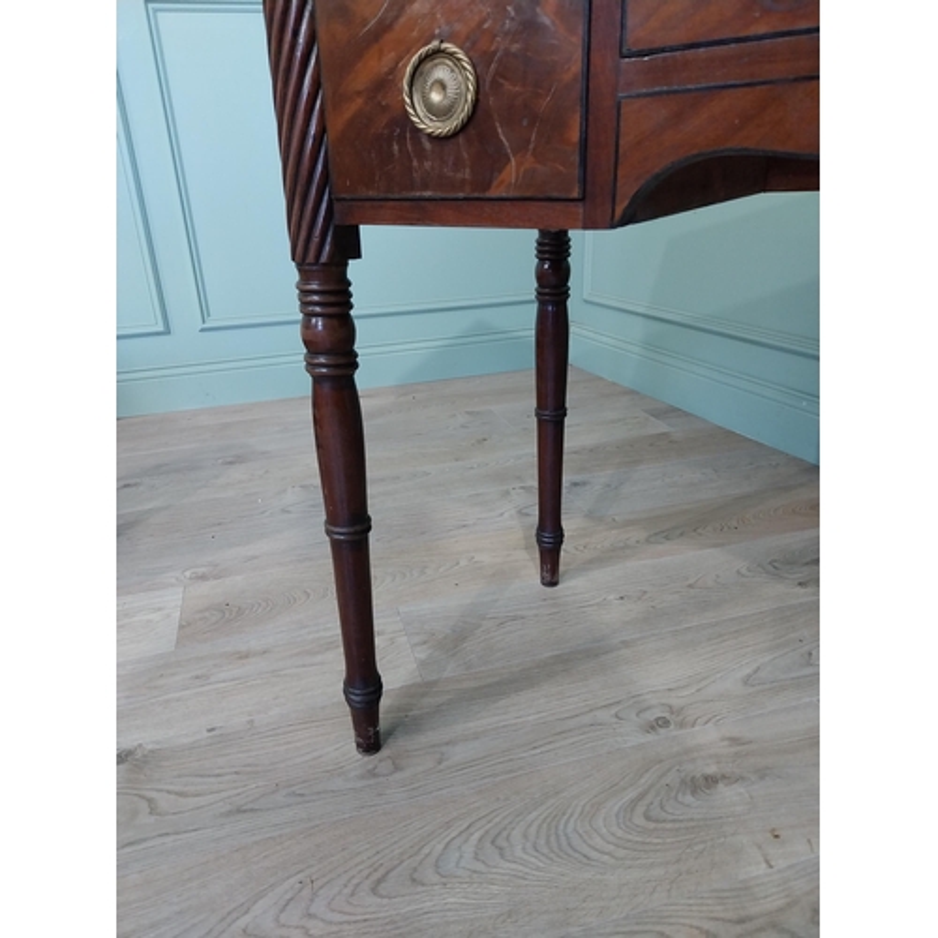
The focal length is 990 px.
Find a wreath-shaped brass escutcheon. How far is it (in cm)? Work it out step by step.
Location: (439, 89)
Opposite edges: (439, 40), (439, 136)
Span in pixels = 136 - 40 = 96 px
Actual span ~ 6.8 cm
Depth = focal length * actual span / span in pixels = 990 * 6.8 / 96 = 70.1 cm
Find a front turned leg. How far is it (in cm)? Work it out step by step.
Location: (342, 483)
Opposite edges: (323, 265), (368, 753)
Span in pixels = sqrt((368 - 323)**2 + (753 - 265)**2) = 490 px
Actual span ~ 41.0 cm
Depth = focal length * actual span / span in pixels = 990 * 41.0 / 490 = 82.8 cm
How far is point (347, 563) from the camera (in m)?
0.861
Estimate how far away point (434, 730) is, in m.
0.944
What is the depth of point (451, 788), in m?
0.877
